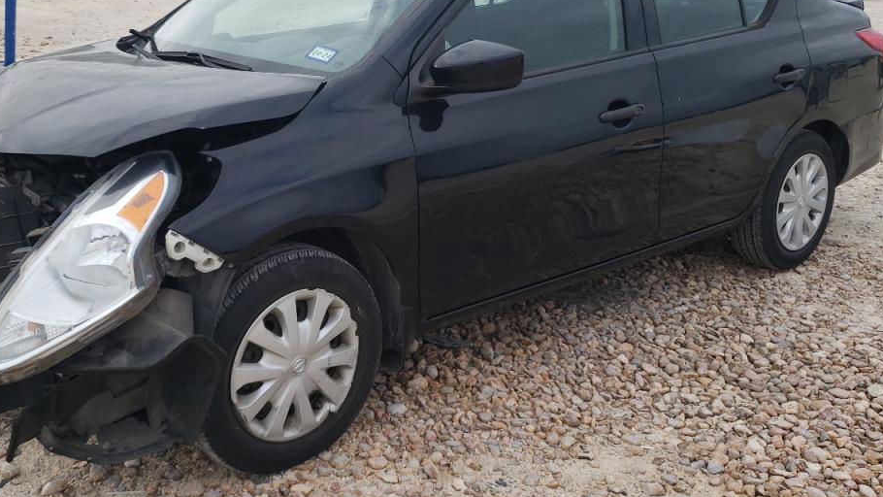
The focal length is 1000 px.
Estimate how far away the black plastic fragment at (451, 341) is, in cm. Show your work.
Edge pixels: (423, 340), (473, 345)
Physical span ≈ 20.9 cm
Span in the image = √((473 − 423)² + (345 − 340)²) = 50 px
Depth = focal length × physical span / span in the image = 1000 × 20.9 / 50 = 418.0 cm
